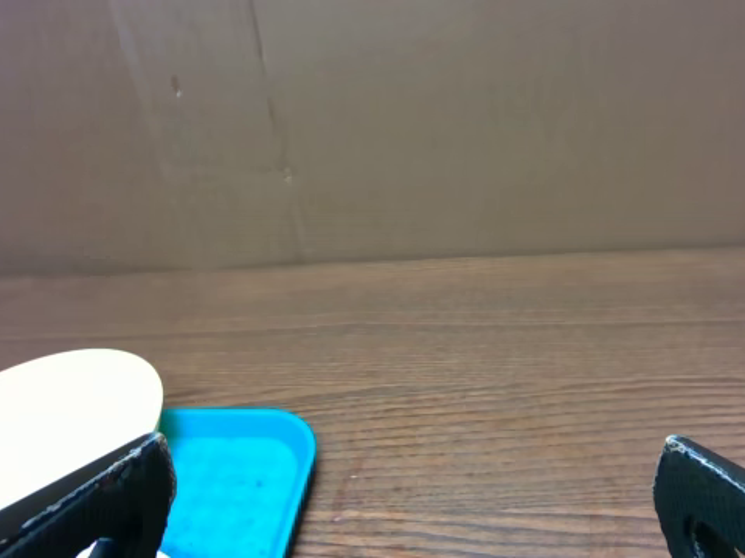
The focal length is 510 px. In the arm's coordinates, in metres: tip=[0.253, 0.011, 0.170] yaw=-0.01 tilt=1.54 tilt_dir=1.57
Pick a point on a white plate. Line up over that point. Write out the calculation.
White plate: pixel (28, 425)
Where the gripper would land: below the image
Gap right in the image ≈ -0.297 m
Gap up in the image ≈ 0.208 m
Image right, in the arm's axes = (cos(yaw), sin(yaw)) = (cos(-0.01), sin(-0.01)) = (1.000, -0.010)
Image up, in the arm's axes = (-sin(yaw), cos(yaw)) = (0.010, 1.000)
Move = gap right × image right + gap up × image up = -0.297 × (1.000, -0.010) + 0.208 × (0.010, 1.000) = (-0.295, 0.211) m
Target = tip + move = (0.253, 0.011) + (-0.295, 0.211) = (-0.042, 0.222) m
Distance to move = √((-0.295)² + 0.211²) = 0.363 m
Lined up already (within 0.02 m)? 0.363 ≥ 0.02, so no
